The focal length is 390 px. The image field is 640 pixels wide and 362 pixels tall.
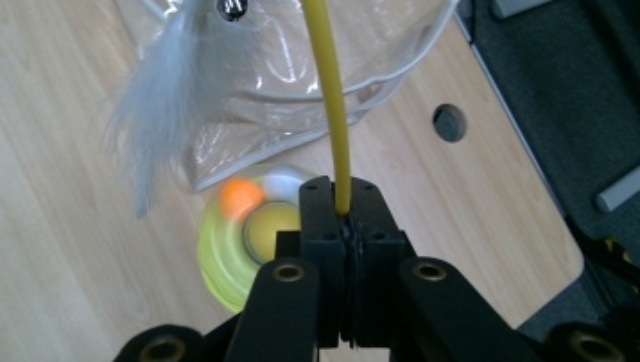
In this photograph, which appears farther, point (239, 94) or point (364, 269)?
point (239, 94)

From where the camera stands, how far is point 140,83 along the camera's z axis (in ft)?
1.225

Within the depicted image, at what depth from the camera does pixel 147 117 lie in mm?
372

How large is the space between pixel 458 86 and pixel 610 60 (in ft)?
4.759

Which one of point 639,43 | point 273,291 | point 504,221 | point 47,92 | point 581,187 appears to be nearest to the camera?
point 273,291

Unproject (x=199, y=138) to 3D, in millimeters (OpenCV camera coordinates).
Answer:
(-121, -42, 388)

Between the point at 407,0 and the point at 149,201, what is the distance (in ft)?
1.268

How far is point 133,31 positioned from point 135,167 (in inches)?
5.50

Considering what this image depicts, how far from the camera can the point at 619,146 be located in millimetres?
1481

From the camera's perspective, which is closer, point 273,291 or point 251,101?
point 273,291

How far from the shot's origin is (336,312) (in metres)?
0.082

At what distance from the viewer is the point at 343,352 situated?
400 millimetres

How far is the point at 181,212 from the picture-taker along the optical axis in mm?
373

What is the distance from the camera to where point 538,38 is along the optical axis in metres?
1.451

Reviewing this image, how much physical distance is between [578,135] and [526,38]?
0.396 meters

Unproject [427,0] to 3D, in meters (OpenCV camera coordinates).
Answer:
(0.136, -0.229, 0.498)

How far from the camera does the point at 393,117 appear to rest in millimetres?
459

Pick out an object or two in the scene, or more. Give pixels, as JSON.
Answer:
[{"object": "white feather", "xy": [164, 101]}]
